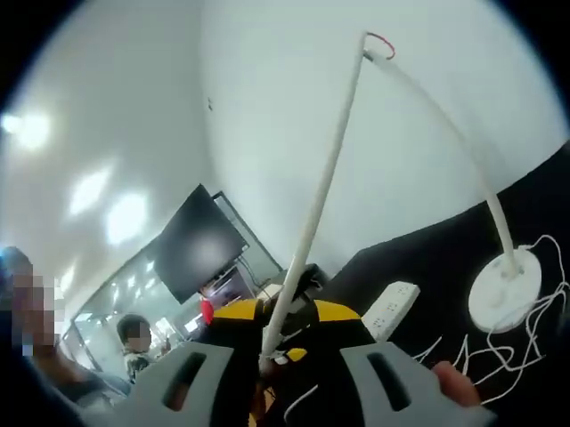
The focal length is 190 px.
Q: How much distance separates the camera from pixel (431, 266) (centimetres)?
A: 34.4
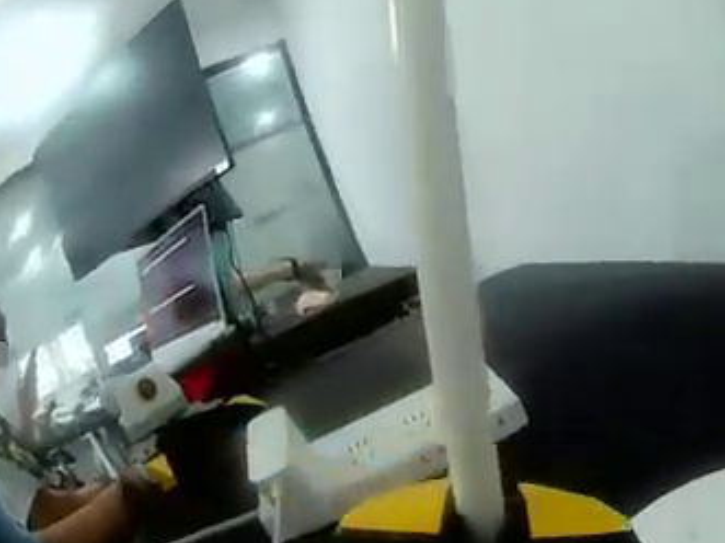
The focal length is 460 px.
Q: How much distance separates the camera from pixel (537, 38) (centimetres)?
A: 56.8
